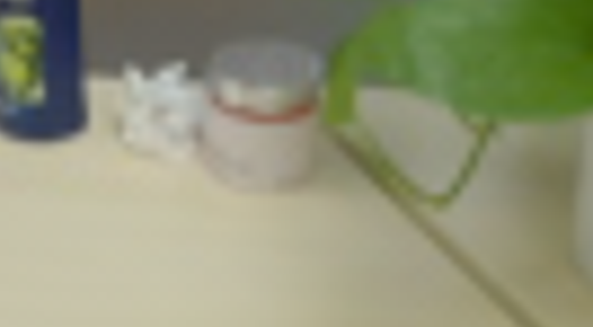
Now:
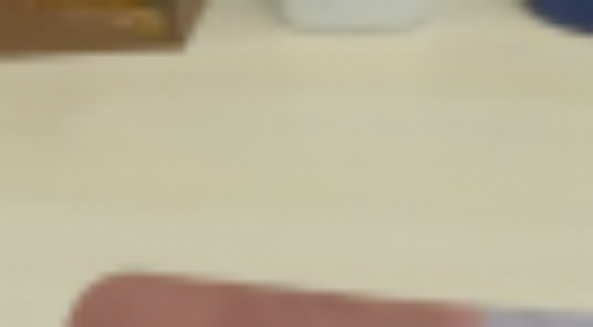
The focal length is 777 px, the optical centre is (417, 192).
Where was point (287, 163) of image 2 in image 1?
out of view
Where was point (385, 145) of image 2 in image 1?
out of view
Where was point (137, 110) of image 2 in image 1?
out of view
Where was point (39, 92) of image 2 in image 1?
out of view
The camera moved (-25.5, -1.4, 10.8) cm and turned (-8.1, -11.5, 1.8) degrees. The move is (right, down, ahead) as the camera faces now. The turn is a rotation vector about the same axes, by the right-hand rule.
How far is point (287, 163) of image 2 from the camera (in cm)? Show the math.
Match in image 1: out of view, so can't triangulate
Estimated depth ≈ 31.6 cm
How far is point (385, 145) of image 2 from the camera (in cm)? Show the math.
Match in image 1: out of view, so can't triangulate
Estimated depth ≈ 32.5 cm
